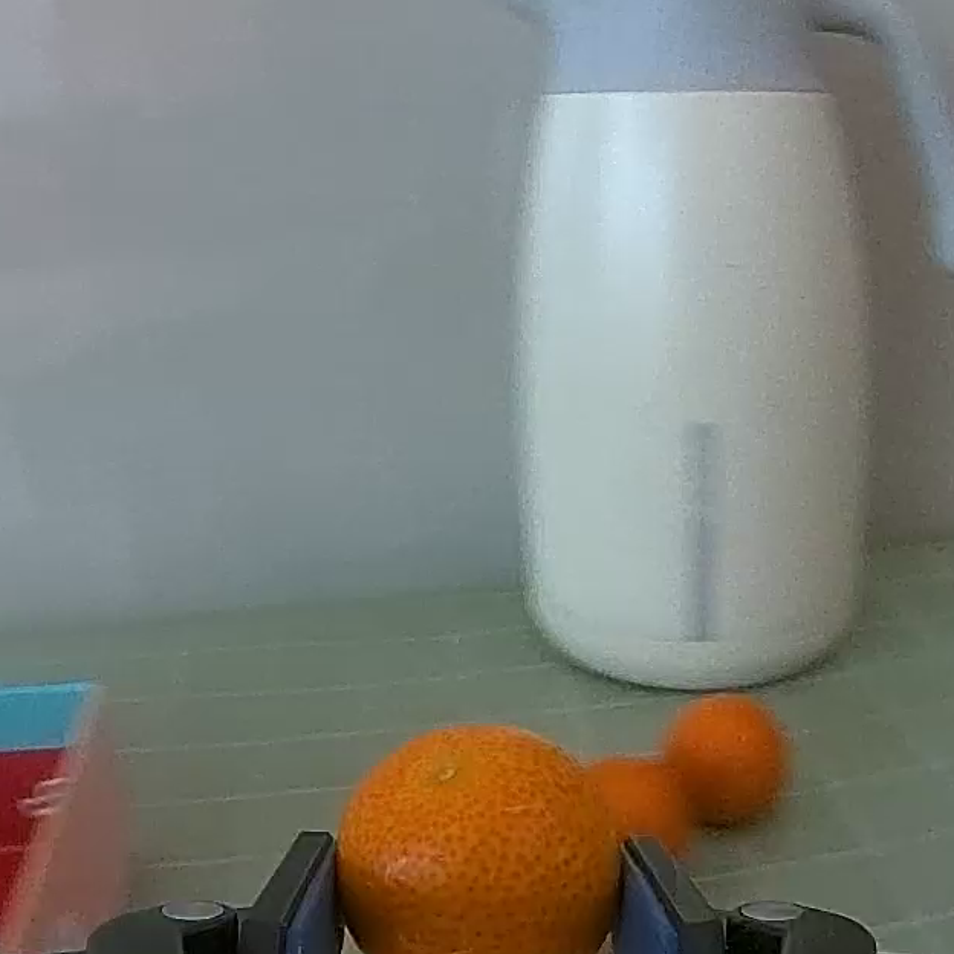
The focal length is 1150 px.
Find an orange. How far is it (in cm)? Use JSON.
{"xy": [477, 844], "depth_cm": 12.5}
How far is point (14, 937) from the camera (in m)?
0.23
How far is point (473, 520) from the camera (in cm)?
52.0
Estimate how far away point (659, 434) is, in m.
0.38
